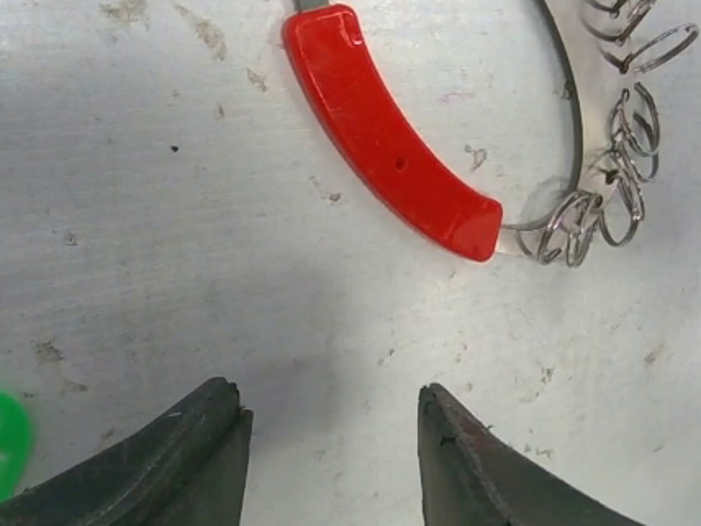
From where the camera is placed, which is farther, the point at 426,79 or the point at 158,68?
the point at 426,79

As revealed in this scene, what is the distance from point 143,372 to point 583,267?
0.461 ft

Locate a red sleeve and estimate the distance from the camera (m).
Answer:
(382,133), 0.169 m

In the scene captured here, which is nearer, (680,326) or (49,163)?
(49,163)

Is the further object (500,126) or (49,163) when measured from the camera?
(500,126)

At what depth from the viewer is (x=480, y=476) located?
8.9cm

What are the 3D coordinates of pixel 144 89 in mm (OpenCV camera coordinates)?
(-40, -34, 141)

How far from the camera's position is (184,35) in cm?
14.3

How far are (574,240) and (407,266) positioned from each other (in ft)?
0.210

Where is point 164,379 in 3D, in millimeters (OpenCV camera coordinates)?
(-41, 26, 155)

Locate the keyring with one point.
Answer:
(567, 68)

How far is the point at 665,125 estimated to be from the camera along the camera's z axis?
0.760 feet

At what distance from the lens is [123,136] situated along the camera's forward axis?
0.461ft

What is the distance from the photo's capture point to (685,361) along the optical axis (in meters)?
0.269

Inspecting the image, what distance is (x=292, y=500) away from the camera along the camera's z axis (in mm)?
180

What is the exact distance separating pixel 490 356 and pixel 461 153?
2.43 inches

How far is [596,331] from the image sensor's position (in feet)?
0.770

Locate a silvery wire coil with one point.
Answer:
[619,158]

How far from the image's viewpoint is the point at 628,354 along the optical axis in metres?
0.247
